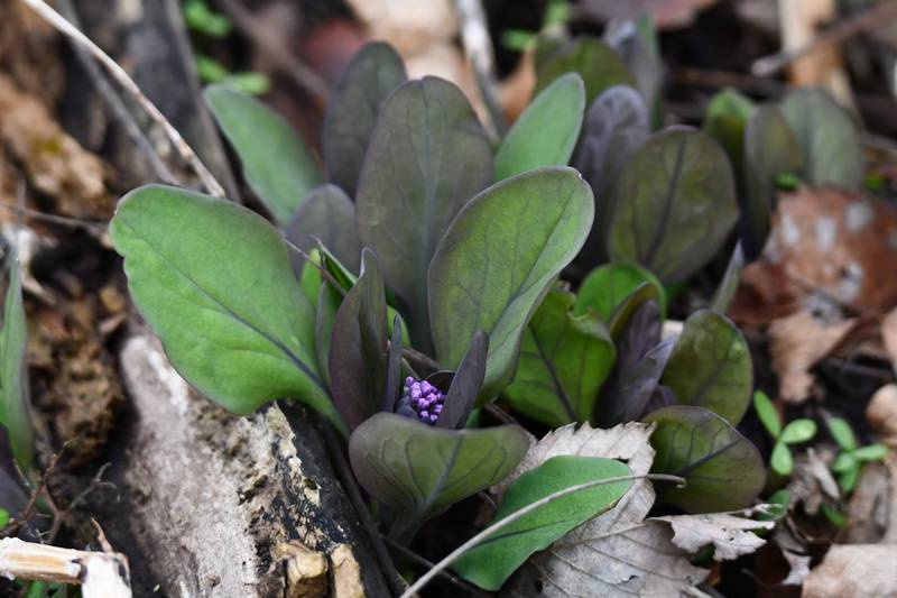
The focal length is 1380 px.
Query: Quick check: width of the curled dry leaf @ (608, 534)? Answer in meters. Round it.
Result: 0.04 m.
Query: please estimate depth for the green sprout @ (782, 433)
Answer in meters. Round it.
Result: 0.33 m.
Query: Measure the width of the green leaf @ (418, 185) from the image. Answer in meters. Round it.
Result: 0.03 m.
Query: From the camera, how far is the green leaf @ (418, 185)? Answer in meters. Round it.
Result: 0.31 m.
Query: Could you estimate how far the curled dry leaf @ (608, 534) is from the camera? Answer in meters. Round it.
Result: 0.29 m.
